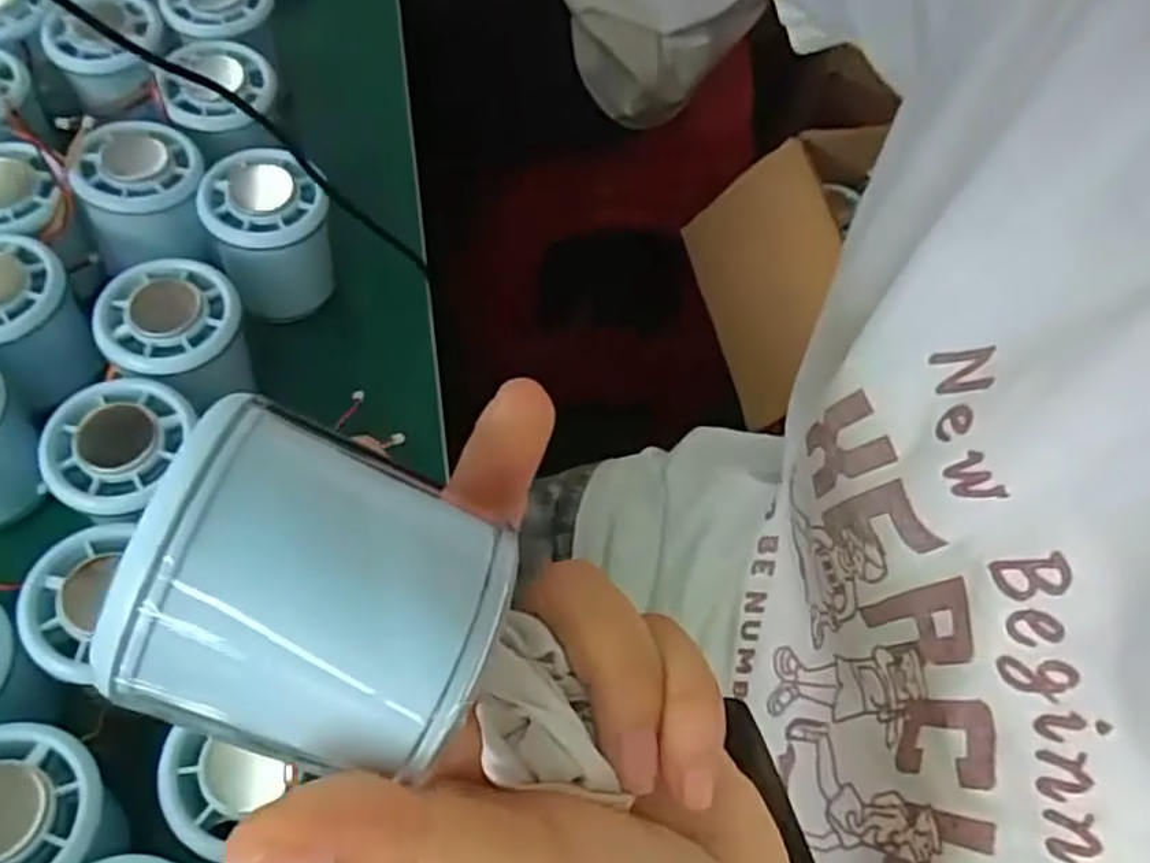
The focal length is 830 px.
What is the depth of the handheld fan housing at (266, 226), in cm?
39.0
